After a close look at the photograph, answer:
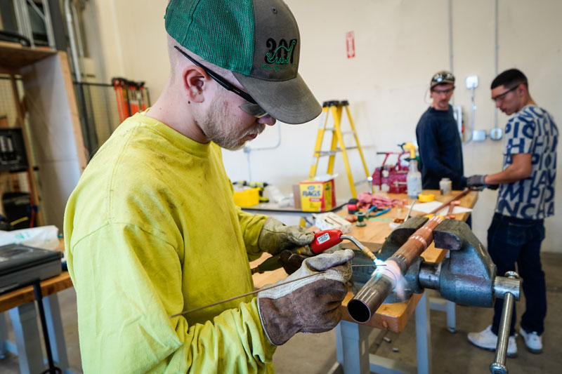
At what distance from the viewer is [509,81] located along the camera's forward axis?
2037 mm

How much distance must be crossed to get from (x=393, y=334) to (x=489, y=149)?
2.19m

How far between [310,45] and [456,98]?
1793mm

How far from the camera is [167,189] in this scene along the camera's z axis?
675 millimetres

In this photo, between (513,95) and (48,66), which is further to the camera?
(48,66)

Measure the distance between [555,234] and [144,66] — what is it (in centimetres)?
570

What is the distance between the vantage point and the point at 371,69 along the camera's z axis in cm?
386

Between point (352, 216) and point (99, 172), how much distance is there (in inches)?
58.6

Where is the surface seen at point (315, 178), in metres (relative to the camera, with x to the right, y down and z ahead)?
(0.30, -0.08, 3.04)

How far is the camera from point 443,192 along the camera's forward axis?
2443 mm

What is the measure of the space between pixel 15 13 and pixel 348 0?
13.5 feet

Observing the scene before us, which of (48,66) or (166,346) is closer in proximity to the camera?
(166,346)

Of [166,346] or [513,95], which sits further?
[513,95]

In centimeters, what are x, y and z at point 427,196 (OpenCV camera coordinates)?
(95, 6, 220)

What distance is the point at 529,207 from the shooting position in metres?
1.94

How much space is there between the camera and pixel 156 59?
5195mm

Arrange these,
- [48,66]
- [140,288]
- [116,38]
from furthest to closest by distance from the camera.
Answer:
[116,38] → [48,66] → [140,288]

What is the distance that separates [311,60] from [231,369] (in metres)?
4.06

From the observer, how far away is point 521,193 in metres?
1.96

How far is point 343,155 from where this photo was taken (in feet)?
12.2

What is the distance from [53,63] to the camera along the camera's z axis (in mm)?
3207

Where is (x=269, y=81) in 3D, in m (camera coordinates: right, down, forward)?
(-0.03, -0.23, 0.74)

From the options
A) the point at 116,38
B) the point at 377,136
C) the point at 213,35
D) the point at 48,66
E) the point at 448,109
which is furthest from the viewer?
the point at 116,38
